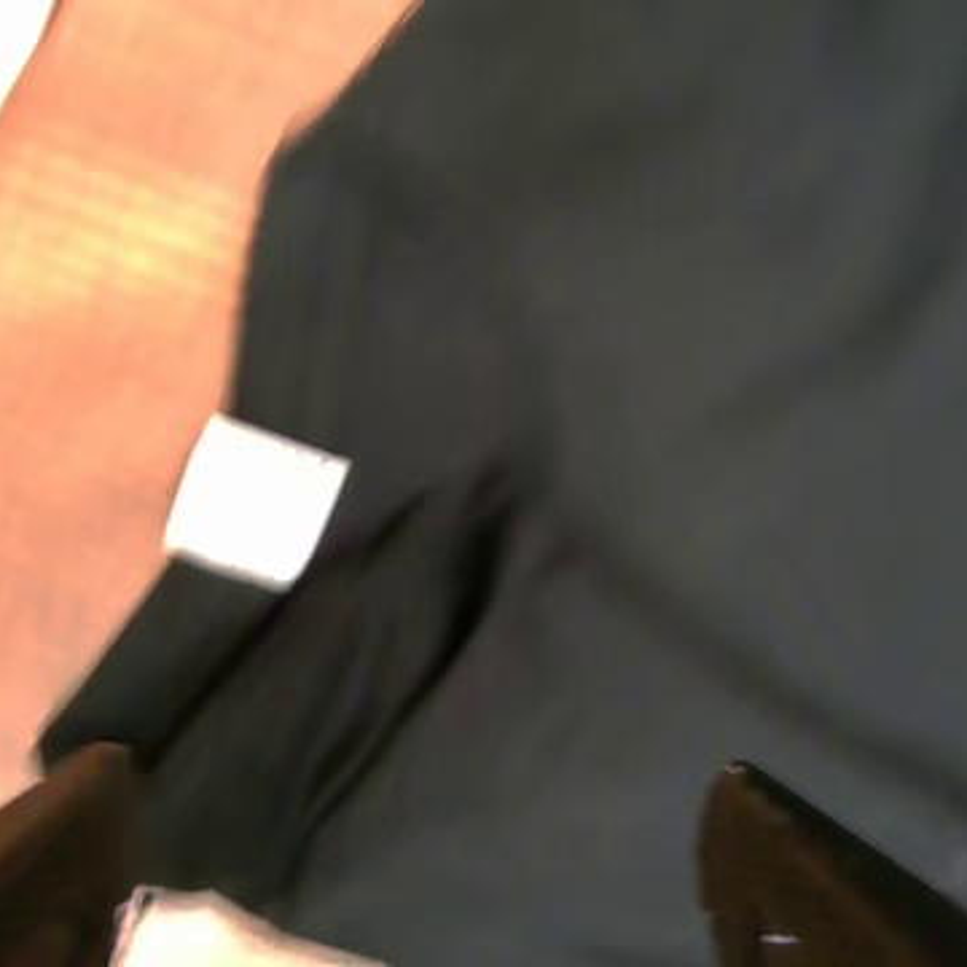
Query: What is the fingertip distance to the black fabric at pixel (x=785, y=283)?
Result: 18.0 cm
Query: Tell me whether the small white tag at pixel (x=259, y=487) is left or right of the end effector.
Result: Left
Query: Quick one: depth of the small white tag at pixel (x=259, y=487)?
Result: 22.6 cm
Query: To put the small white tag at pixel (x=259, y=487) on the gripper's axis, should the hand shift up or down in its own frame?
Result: Down
